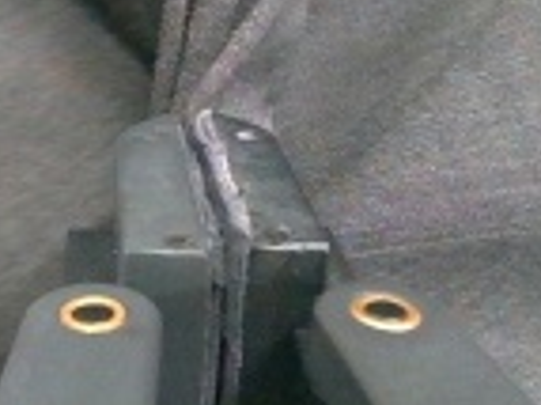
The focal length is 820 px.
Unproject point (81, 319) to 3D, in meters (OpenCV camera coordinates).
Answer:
(-0.018, 0.011, 0.077)

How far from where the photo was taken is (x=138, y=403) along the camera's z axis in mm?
65

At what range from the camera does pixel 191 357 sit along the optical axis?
88mm

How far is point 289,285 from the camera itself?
0.087 m

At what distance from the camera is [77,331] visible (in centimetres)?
7.2

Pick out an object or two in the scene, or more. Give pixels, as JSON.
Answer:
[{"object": "garment", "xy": [402, 85]}]

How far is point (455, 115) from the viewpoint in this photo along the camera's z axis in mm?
167

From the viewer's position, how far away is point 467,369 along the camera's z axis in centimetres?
7.2

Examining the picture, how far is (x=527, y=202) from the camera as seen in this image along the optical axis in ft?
0.512

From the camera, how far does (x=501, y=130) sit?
166mm
